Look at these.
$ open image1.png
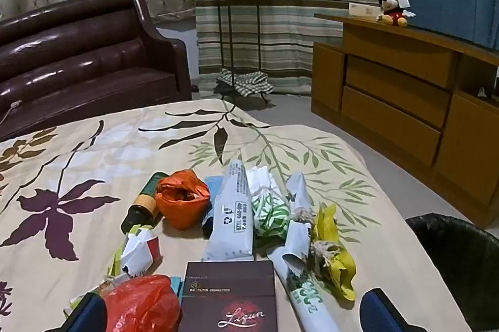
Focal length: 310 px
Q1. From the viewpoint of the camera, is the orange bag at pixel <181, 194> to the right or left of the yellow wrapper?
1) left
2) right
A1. 1

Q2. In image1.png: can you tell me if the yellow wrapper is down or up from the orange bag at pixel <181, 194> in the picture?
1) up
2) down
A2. 2

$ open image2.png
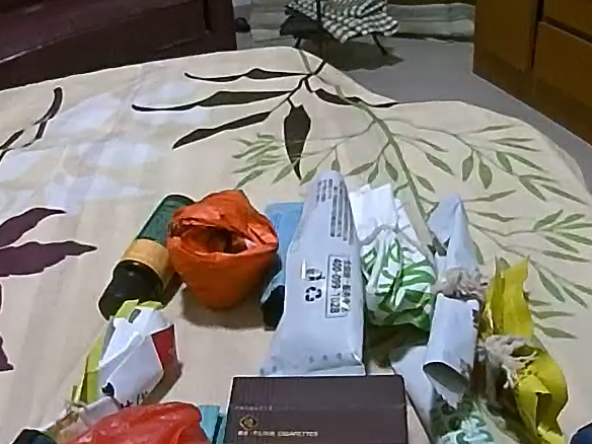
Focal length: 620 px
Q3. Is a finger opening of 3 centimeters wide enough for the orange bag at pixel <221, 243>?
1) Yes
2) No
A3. 2

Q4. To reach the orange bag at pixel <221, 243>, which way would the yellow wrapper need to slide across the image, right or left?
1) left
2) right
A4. 1

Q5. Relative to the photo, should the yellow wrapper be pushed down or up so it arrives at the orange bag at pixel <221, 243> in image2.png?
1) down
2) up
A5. 2

